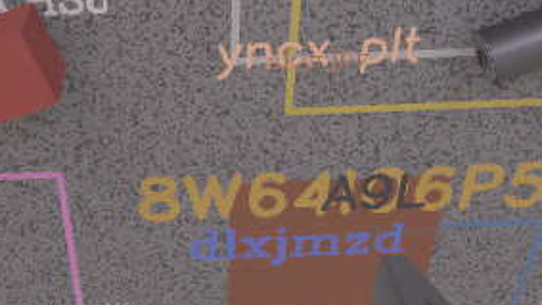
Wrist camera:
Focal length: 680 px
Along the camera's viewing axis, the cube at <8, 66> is 19.2 cm out.
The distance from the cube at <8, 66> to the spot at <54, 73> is 1.7 cm.
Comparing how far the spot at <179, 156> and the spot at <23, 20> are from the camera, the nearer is the spot at <23, 20>.
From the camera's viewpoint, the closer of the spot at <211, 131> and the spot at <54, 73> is the spot at <54, 73>.
